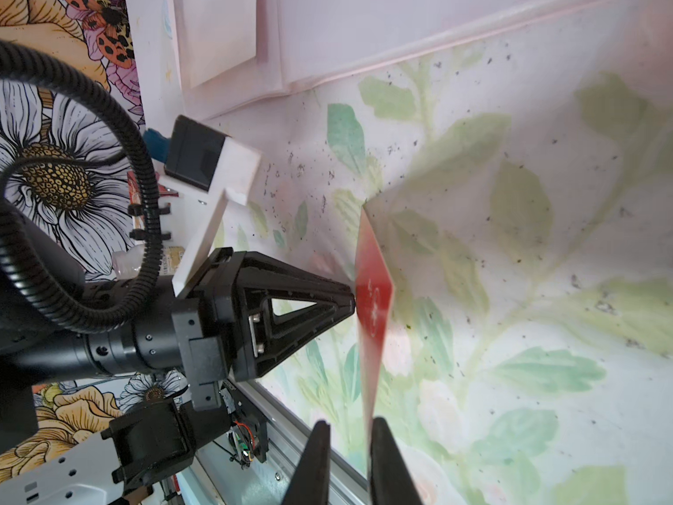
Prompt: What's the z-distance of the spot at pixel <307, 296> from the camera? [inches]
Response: approximately 7.8 in

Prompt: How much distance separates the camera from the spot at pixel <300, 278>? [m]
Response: approximately 0.203 m

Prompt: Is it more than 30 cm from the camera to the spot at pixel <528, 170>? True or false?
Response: false

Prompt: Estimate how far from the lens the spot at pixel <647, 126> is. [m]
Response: approximately 0.104 m

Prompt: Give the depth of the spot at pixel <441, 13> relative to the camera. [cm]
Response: approximately 14.2 cm

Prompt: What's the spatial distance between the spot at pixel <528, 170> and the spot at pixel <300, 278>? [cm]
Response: approximately 14.2 cm

